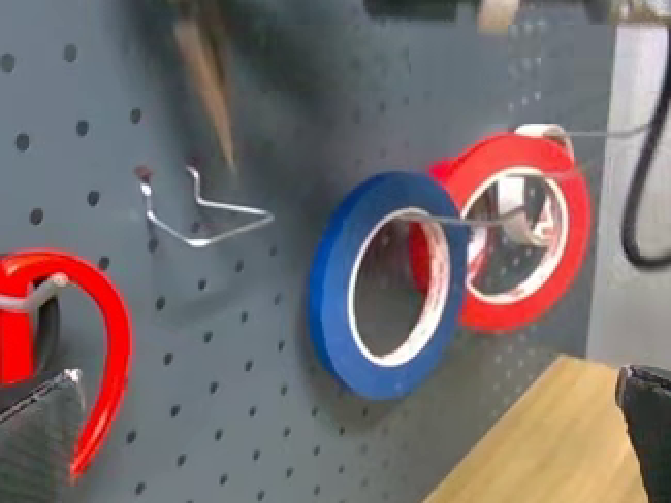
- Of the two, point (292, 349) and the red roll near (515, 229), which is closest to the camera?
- Point (292, 349).
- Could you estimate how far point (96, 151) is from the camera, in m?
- 0.279 m.
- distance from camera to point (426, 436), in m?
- 0.532 m.
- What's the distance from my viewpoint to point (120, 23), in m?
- 0.279 m.
